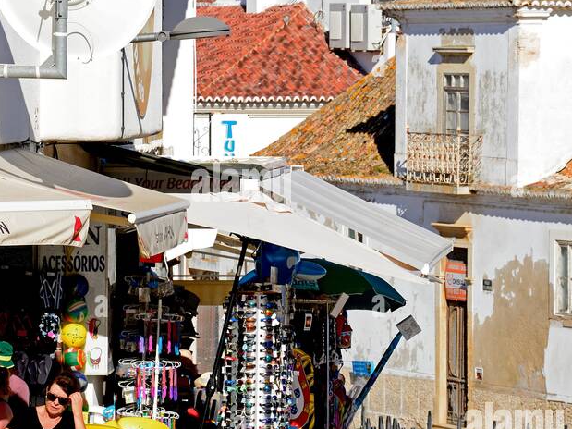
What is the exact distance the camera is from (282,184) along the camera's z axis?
625 inches

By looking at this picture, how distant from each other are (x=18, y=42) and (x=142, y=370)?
3.02 meters

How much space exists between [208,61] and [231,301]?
36.2m

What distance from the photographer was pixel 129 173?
18436 millimetres

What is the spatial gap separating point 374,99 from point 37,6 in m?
29.1

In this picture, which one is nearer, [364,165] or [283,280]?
[283,280]

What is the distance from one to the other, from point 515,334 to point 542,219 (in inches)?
94.0

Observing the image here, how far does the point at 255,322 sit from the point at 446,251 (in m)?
2.68

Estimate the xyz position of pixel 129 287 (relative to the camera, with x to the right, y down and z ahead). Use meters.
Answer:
(-1.40, 0.65, 15.34)

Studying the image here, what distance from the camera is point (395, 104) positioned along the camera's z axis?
126 ft

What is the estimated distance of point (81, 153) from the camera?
59.4 ft

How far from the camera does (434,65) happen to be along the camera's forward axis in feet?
121

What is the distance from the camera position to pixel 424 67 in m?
37.2

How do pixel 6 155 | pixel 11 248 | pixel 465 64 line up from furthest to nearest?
1. pixel 465 64
2. pixel 11 248
3. pixel 6 155

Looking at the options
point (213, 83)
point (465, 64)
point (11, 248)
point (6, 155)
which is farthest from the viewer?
point (213, 83)

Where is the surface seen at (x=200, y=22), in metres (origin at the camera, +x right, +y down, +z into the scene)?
(-0.86, -1.93, 17.20)

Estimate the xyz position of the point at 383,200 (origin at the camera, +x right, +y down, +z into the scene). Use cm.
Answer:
(213, -31, 3764)

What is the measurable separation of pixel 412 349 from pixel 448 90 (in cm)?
557

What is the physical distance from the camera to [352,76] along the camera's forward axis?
164ft

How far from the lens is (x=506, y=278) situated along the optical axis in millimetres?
34398

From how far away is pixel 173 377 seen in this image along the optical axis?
1501 centimetres

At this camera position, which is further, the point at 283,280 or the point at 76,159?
the point at 76,159

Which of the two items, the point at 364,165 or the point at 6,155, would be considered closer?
the point at 6,155
